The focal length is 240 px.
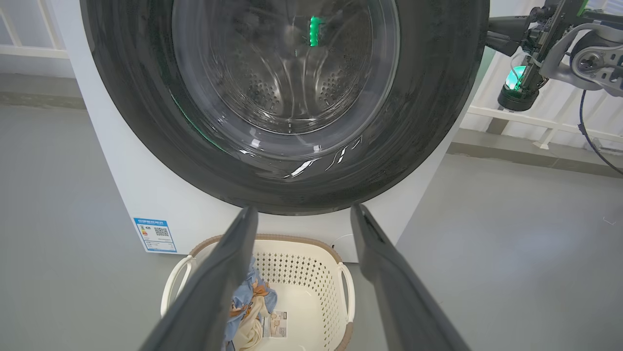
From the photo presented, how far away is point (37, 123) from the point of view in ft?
2.952

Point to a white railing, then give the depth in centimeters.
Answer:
(535, 125), 120.4 centimeters

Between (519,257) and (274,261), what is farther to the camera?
(519,257)

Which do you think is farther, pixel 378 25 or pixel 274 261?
pixel 274 261

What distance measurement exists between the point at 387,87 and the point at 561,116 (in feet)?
4.714

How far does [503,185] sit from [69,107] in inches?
74.44

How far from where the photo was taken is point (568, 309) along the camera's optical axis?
0.551 m

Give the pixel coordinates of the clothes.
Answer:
(253, 302)

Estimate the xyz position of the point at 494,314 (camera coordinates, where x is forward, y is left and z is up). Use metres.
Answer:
(0.524, -0.427, -0.327)

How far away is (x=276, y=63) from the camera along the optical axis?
1.187ft

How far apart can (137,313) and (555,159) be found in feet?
5.869

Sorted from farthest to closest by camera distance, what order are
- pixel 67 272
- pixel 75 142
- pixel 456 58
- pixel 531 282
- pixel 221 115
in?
pixel 75 142 → pixel 531 282 → pixel 67 272 → pixel 221 115 → pixel 456 58

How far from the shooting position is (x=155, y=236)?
483 mm

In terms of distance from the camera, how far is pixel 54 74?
3.199ft

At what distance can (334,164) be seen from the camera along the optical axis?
0.381m

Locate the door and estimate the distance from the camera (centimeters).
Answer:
(429, 122), 31.7 centimeters

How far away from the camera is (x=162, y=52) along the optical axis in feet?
0.969

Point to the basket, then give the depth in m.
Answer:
[312,263], 0.489 m

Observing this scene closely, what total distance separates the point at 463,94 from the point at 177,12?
35.9 centimetres

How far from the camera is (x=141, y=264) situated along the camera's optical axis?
1.679 feet

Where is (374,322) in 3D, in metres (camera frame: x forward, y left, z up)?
(0.482, -0.137, -0.310)
